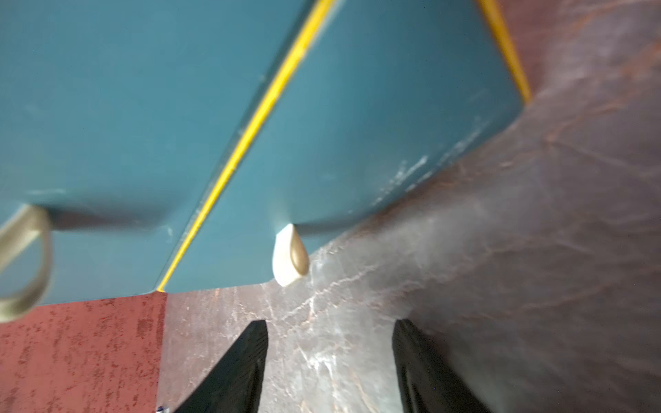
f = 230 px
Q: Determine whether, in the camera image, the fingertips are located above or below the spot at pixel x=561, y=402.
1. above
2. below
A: 1
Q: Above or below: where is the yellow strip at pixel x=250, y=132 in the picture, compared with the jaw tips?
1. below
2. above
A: 2
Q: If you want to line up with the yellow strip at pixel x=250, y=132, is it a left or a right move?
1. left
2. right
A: 1
